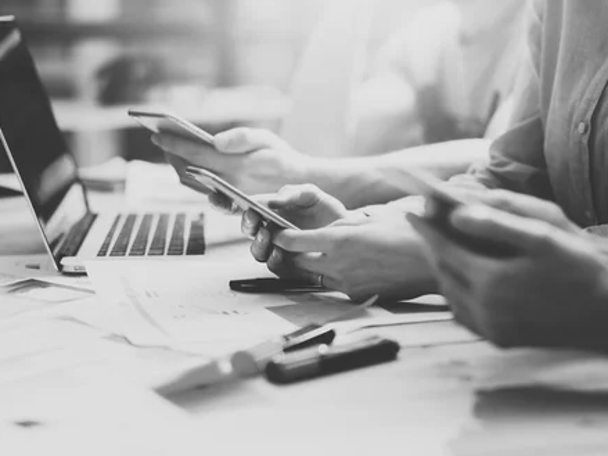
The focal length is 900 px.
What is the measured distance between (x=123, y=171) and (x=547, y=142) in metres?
0.86

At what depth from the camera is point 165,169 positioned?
5.96 ft

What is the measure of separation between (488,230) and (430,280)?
1.06 feet

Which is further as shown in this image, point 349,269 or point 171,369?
point 349,269

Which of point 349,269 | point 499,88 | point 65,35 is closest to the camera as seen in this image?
point 349,269

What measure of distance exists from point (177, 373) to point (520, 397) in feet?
0.89

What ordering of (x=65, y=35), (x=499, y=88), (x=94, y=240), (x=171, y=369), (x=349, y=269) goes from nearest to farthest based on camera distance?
(x=171, y=369), (x=349, y=269), (x=94, y=240), (x=499, y=88), (x=65, y=35)

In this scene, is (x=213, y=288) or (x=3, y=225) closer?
(x=213, y=288)

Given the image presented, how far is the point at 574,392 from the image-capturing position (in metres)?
0.71

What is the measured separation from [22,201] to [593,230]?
94 cm

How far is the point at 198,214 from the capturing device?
1.44 metres

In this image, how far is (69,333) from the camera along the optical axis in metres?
0.86

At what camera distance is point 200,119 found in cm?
328

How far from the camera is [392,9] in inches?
99.4

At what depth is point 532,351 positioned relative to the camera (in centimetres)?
79

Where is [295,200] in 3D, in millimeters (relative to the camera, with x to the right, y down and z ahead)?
(-10, -35, 1121)

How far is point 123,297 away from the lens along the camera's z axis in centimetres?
96

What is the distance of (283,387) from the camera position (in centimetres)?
72

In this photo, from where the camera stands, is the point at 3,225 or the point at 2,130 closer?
the point at 2,130

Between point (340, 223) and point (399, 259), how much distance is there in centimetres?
11

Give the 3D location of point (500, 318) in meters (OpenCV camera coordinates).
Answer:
(0.14, 0.06, 0.63)

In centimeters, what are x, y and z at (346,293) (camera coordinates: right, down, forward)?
(5, 7, 97)

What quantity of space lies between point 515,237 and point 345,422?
0.60ft
